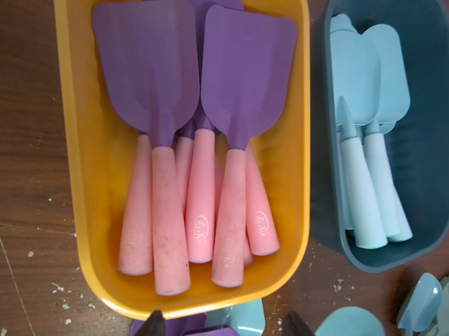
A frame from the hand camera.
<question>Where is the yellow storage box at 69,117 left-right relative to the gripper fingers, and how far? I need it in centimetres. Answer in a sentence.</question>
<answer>The side-to-side move that centers the gripper on the yellow storage box at 69,117 is 8.7 cm to the left.</answer>
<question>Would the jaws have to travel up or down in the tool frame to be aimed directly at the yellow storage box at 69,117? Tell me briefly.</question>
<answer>It's up in the gripper's frame.</answer>
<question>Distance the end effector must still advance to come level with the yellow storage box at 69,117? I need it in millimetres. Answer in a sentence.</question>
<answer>Depth-wise, along the approach, the yellow storage box at 69,117 lies in front of the fingers by 64 mm.</answer>
